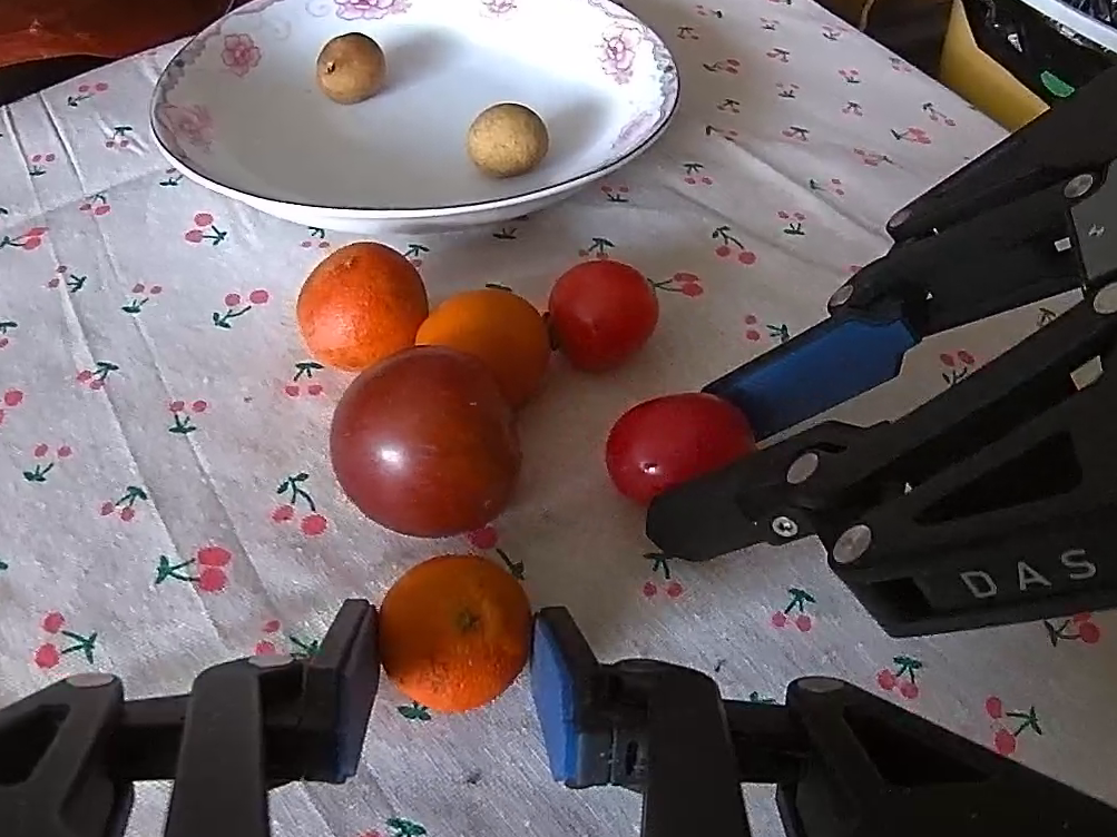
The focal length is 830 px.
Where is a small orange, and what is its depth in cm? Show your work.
Location: (457, 617)
Opposite edges: (453, 556), (458, 714)
Apparent span = sqrt((458 - 453)^2 + (714 - 556)^2) = 158 px
True span: about 3.0 cm
Distance = focal length * true span / apparent span = 830 * 3.0 / 158 = 15.8 cm
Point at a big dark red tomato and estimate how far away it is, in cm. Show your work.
Location: (425, 439)
Opposite edges: (330, 459), (515, 427)
Apparent span = sqrt((515 - 330)^2 + (459 - 427)^2) = 188 px
True span: about 4.0 cm
Distance = focal length * true span / apparent span = 830 * 4.0 / 188 = 17.7 cm
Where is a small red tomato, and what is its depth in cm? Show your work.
Location: (604, 313)
Opposite edges: (558, 349), (644, 276)
Apparent span = sqrt((644 - 558)^2 + (349 - 276)^2) = 113 px
True span: about 3.0 cm
Distance = focal length * true span / apparent span = 830 * 3.0 / 113 = 22.0 cm
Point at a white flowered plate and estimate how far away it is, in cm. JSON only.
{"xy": [429, 160], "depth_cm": 27.2}
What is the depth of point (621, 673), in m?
0.111
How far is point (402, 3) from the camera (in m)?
0.323
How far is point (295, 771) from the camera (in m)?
0.102
